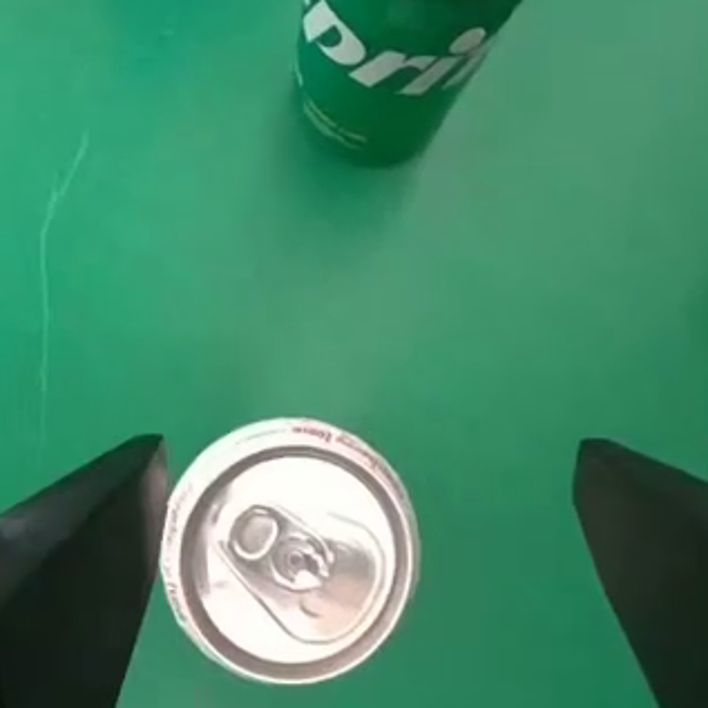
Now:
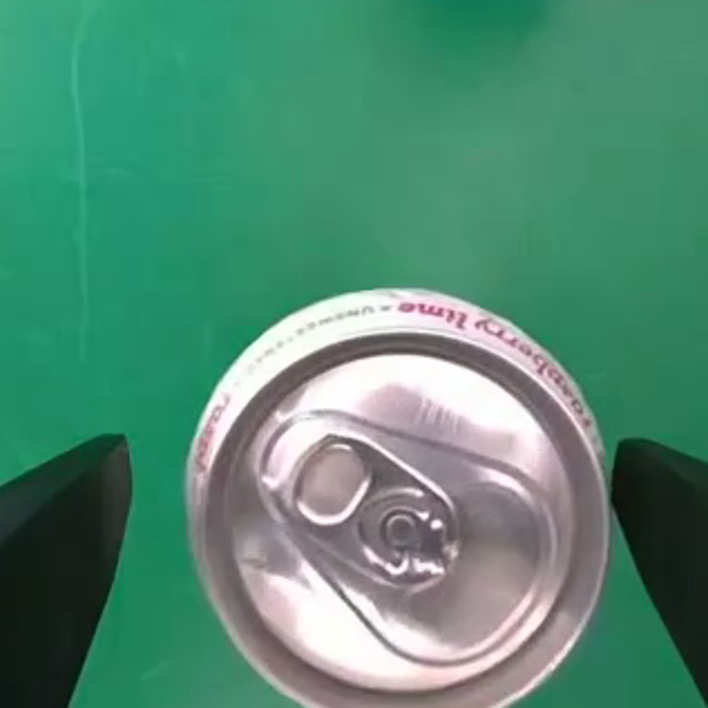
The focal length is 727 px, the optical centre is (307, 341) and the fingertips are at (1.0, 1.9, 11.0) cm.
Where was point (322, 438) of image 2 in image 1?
[249, 507]
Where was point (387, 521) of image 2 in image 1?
[287, 555]
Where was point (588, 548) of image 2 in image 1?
[403, 569]
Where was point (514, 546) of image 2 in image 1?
[360, 570]
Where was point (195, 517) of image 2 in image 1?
[172, 560]
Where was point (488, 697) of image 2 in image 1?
[347, 664]
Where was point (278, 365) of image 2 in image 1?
[221, 465]
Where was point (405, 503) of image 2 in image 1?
[297, 544]
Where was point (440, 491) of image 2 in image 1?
[317, 536]
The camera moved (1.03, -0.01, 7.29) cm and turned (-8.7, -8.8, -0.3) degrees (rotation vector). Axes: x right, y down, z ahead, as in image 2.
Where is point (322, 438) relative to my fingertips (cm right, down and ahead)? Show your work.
Same point in image 1: (249, 507)
Lens distortion: small
Corrected for the turn = (249, 507) rotated by (8.7, 8.8, 0.3) degrees = (361, 394)
Parallax in y = 394 − 438 = -44 px
Pixels from centre = 394 − 341 = 53 px
Depth = (focal length × move down − pixels from centre × move ahead) ÷ parallax = (727 × (-0.01) − 53 × 7.29) ÷ (-44) = (-7.27 − 386.37) ÷ (-44) = -393.64 ÷ (-44) = 8.9 cm
Right of the camera = (x − centre x) × depth ÷ focal length = (322 − 307) × 8.9 ÷ 727 = 0.2 cm
Down from the camera = (y − centre y) × depth ÷ focal length = (438 − 341) × 8.9 ÷ 727 = 1.2 cm
From the fingertips = (right, down, depth) − fingertips = (0.2, 1.2, 8.9) − (1.0, 1.9, 11.0) = (-0.8, -0.7, -2.1) cm
Between the fingers? maybe
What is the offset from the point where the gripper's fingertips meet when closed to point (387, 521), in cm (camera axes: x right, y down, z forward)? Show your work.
Same point in image 1: (287, 555)
Lens distortion: small
Corrected for the turn = (287, 555) rotated by (8.7, 8.8, 0.3) degrees = (397, 440)
Parallax in y = 440 − 521 = -81 px
Pixels from centre = 440 − 341 = 99 px
Depth = (focal length × move down − pixels from centre × move ahead) ÷ parallax = (727 × (-0.01) − 99 × 7.29) ÷ (-81) = (-7.27 − 721.71) ÷ (-81) = -728.98 ÷ (-81) = 9.0 cm
Right of the camera = (x − centre x) × depth ÷ focal length = (387 − 307) × 9.0 ÷ 727 = 1.0 cm
Down from the camera = (y − centre y) × depth ÷ focal length = (521 − 341) × 9.0 ÷ 727 = 2.2 cm
From the fingertips = (right, down, depth) − fingertips = (1.0, 2.2, 9.0) − (1.0, 1.9, 11.0) = (0.0, 0.3, -2.0) cm
Between the fingers? yes
